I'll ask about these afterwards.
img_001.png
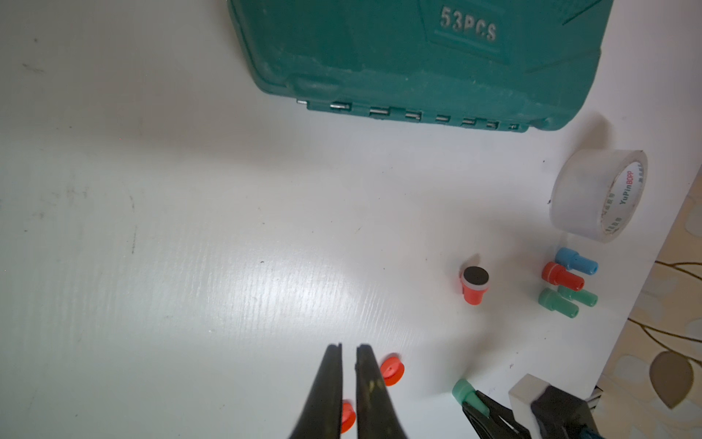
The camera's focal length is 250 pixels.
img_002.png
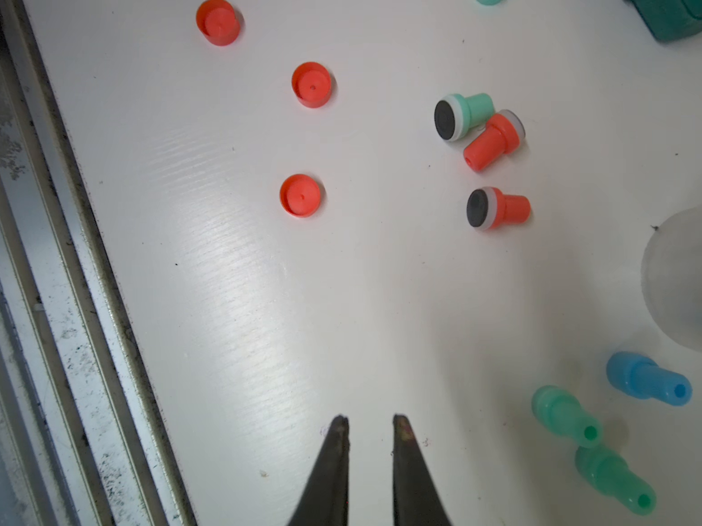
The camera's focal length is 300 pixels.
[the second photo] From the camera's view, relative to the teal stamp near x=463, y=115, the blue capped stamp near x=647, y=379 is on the right.
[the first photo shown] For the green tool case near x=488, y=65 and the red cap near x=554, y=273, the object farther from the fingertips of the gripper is the red cap.
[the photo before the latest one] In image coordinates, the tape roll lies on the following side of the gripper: right.
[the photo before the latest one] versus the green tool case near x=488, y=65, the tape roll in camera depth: farther
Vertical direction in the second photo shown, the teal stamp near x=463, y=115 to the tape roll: down.
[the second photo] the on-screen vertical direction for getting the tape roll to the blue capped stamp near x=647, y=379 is down
